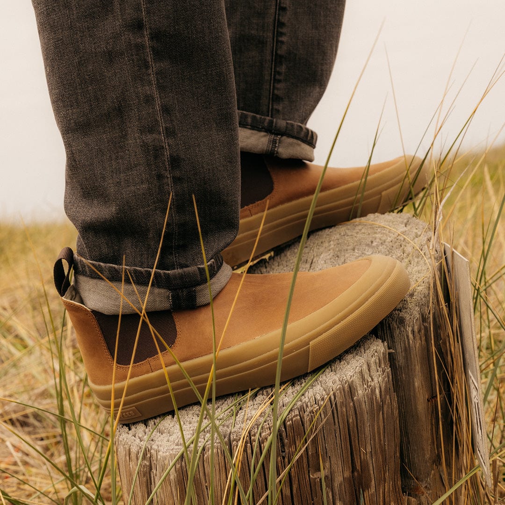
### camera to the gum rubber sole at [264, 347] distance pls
60.3 cm

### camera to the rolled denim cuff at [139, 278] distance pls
58.7 cm

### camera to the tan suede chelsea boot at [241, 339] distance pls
61.1 cm

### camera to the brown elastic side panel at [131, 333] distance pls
61.5 cm

